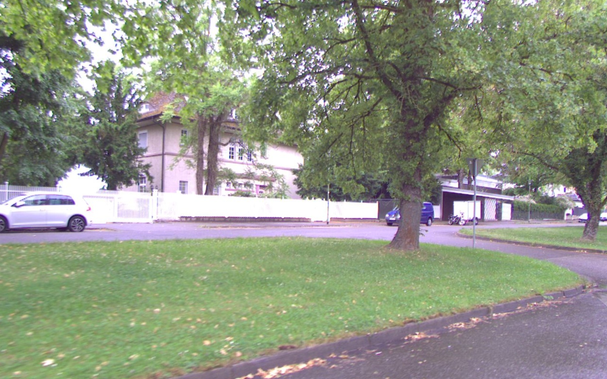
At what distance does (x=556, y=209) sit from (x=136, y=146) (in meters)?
64.1

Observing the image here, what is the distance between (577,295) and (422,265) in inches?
119

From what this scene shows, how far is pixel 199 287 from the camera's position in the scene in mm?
7148

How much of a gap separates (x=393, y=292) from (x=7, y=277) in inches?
233

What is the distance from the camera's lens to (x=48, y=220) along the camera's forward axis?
649 inches

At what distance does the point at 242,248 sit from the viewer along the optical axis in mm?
11399

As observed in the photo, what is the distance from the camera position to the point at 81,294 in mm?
6094

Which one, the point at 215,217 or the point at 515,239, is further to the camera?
the point at 215,217

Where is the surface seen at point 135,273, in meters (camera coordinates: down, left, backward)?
(1.36, 2.82, -7.76)

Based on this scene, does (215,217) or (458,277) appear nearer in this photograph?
(458,277)

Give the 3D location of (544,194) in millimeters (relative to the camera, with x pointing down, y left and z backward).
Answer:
(907, -39968, -80512)

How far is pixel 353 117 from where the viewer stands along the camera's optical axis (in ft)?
52.1

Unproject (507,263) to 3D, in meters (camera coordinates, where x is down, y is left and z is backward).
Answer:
(1.88, -5.36, -12.61)

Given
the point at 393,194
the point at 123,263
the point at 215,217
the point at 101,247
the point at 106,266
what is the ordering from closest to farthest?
the point at 106,266 → the point at 123,263 → the point at 101,247 → the point at 393,194 → the point at 215,217

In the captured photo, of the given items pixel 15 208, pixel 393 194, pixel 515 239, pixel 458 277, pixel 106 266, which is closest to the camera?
pixel 106 266

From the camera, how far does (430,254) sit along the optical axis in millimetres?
12350

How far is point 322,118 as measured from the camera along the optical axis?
1794 centimetres

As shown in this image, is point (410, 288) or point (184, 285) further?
point (410, 288)

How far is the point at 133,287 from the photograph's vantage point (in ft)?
21.8

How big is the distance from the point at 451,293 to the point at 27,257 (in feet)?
25.1

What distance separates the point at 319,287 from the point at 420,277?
8.47 ft

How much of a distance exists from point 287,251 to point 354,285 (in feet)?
11.3

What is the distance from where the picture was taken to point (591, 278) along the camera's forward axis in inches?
482
